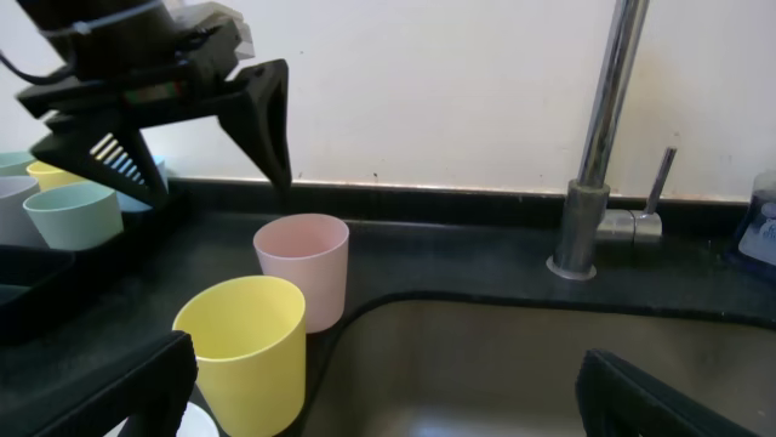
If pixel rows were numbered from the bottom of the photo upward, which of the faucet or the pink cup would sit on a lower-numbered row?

the pink cup

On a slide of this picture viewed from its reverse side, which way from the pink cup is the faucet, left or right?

left

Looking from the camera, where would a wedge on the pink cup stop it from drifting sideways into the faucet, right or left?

right

